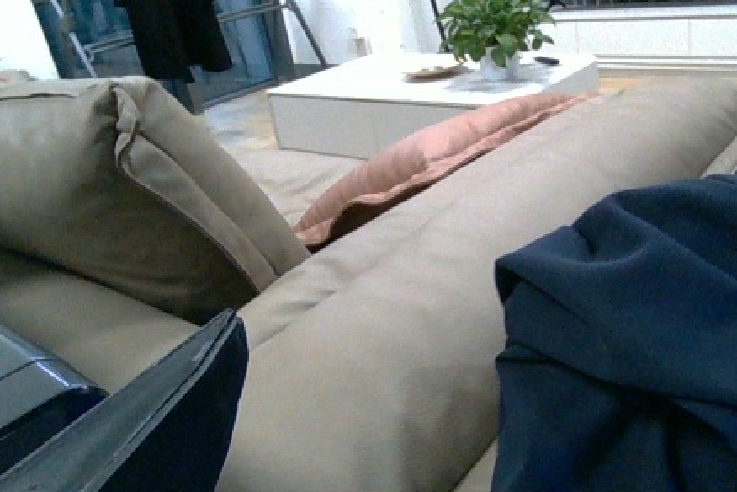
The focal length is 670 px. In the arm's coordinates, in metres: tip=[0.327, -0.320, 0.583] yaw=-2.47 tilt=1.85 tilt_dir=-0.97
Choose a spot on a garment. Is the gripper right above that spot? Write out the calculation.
Garment: pixel (658, 481)
Spot straight below the gripper: below the picture
Error right in the picture ≈ 0.044 m
Error up in the picture ≈ 0.128 m
Picture right, in the arm's axes = (cos(yaw), sin(yaw)) = (cos(-2.47), sin(-2.47)) = (-0.783, -0.622)
Picture up, in the arm's axes = (-sin(yaw), cos(yaw)) = (0.622, -0.783)
Move = error right · picture right + error up · picture up = 0.044 · (-0.783, -0.622) + 0.128 · (0.622, -0.783) = (0.045, -0.128) m
New position = tip + move = (0.327, -0.320) + (0.045, -0.128) = (0.372, -0.448) m
Distance to move = √(0.045² + (-0.128)²) = 0.136 m
Lined up (within 0.02 m)? 0.136 ≥ 0.02, so no
